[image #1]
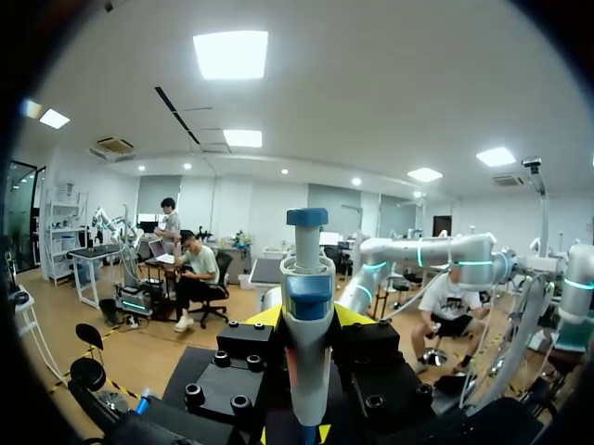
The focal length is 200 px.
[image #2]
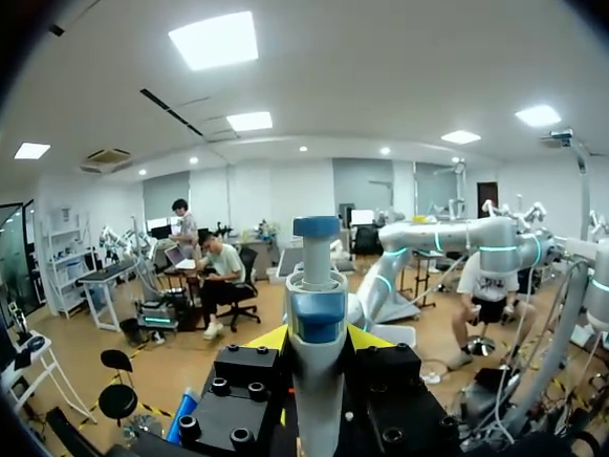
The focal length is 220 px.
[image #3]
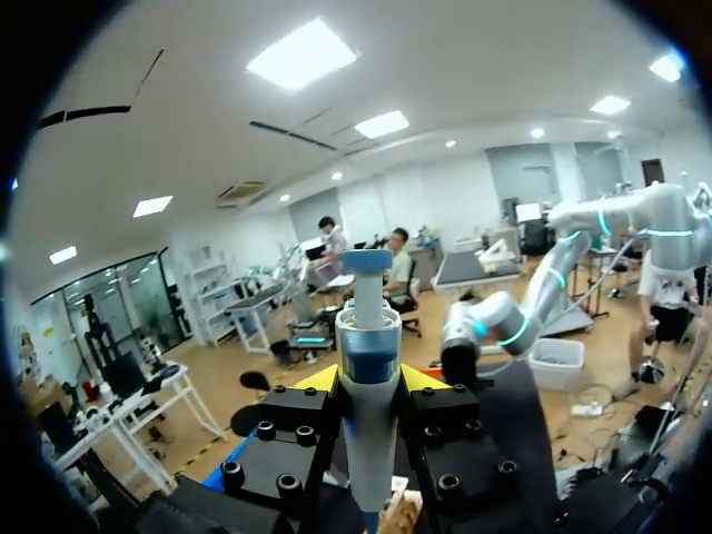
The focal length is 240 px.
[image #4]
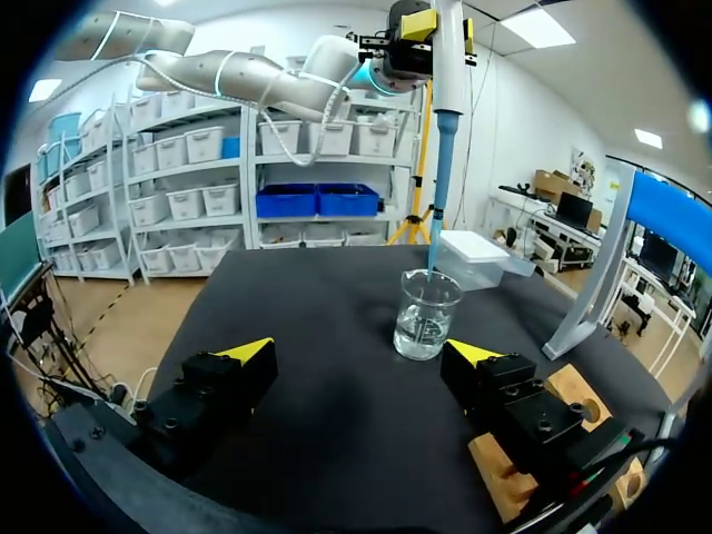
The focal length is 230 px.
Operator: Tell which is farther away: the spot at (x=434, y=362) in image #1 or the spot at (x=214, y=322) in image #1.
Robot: spot at (x=214, y=322) in image #1
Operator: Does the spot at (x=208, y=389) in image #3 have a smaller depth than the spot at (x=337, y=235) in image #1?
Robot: Yes
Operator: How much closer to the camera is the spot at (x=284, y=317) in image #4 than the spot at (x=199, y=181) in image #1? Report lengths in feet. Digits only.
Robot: 14.8
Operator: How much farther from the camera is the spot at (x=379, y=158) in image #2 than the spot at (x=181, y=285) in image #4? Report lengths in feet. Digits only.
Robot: 13.1
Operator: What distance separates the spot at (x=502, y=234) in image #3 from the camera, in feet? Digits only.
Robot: 12.5
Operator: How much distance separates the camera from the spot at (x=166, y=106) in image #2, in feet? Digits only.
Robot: 6.2
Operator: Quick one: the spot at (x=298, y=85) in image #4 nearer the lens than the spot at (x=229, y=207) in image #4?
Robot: Yes
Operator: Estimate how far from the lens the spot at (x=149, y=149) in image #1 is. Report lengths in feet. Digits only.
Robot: 9.0
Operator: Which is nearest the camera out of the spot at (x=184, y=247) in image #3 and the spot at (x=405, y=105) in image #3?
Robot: spot at (x=405, y=105) in image #3
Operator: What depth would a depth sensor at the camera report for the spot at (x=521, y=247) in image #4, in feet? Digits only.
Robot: 7.2
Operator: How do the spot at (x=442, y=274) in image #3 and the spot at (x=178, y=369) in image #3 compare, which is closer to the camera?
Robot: spot at (x=178, y=369) in image #3
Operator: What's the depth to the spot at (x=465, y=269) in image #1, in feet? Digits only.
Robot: 1.5
